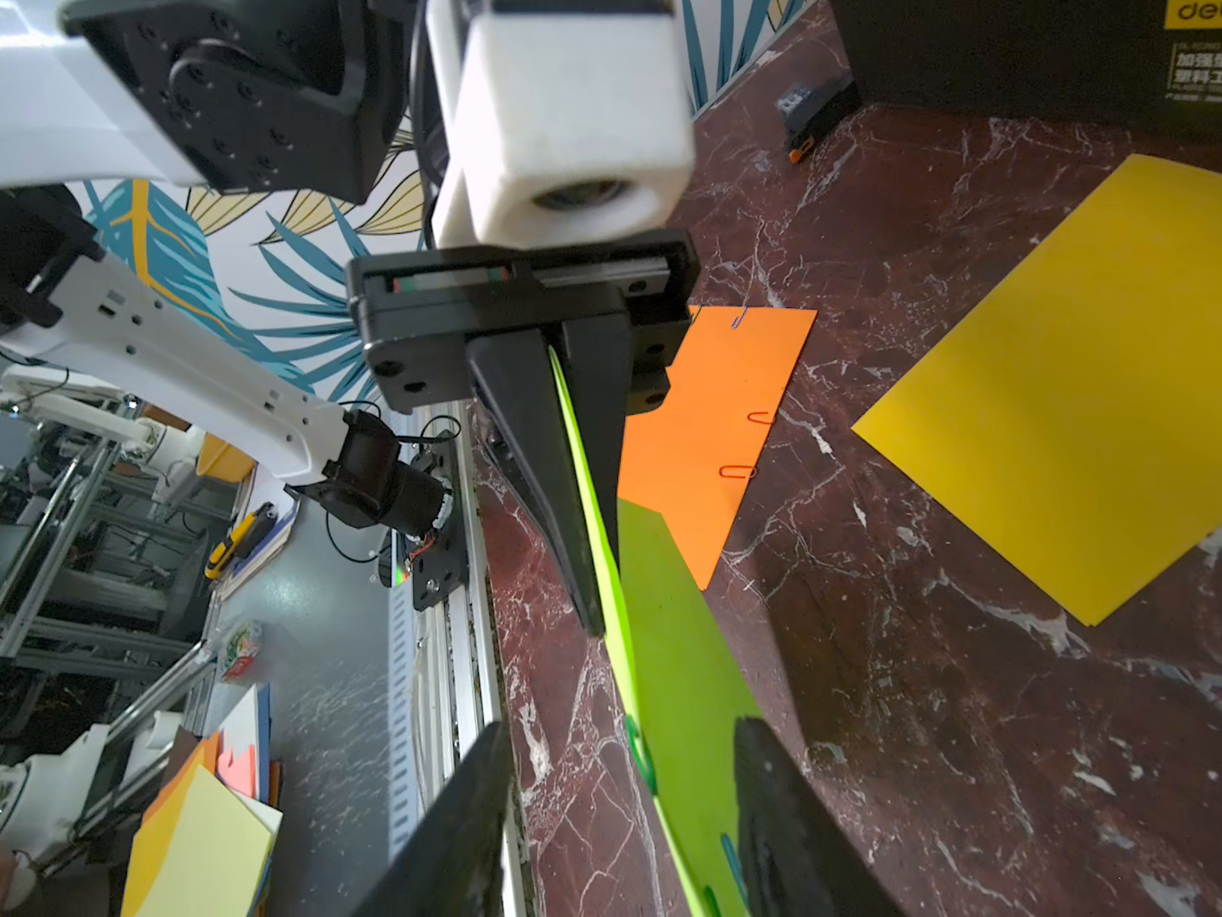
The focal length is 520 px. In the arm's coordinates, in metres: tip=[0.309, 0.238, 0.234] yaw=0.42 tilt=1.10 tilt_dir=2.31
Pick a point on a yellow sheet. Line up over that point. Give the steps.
Yellow sheet: at (1153, 367)
Spot straight below the gripper: (858, 775)
Error right in the picture: about 0.176 m
Error up in the picture: about 0.161 m
Picture right, in the arm's axes = (cos(yaw), sin(yaw)) = (cos(0.42), sin(0.42)) = (0.913, 0.408)
Picture up, in the arm's axes = (-sin(yaw), cos(yaw)) = (-0.408, 0.913)
Move = error right * picture right + error up * picture up = 0.176 * (0.913, 0.408) + 0.161 * (-0.408, 0.913) = (0.095, 0.219) m
New position = tip + move = (0.309, 0.238) + (0.095, 0.219) = (0.404, 0.457) m
Length of the move = sqrt(0.095^2 + 0.219^2) = 0.239 m
Already lined up (within 0.02 m)? 0.239 >= 0.02, so no
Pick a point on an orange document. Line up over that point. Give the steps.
Orange document: at (695, 444)
Spot straight below the gripper: (858, 775)
Error right in the picture: about -0.074 m
Error up in the picture: about 0.208 m
Picture right, in the arm's axes = (cos(yaw), sin(yaw)) = (cos(0.42), sin(0.42)) = (0.913, 0.408)
Picture up, in the arm's axes = (-sin(yaw), cos(yaw)) = (-0.408, 0.913)
Move = error right * picture right + error up * picture up = -0.074 * (0.913, 0.408) + 0.208 * (-0.408, 0.913) = (-0.152, 0.160) m
New position = tip + move = (0.309, 0.238) + (-0.152, 0.160) = (0.157, 0.398) m
Length of the move = sqrt((-0.152)^2 + 0.160^2) = 0.221 m
Already lined up (within 0.02 m)? 0.221 >= 0.02, so no
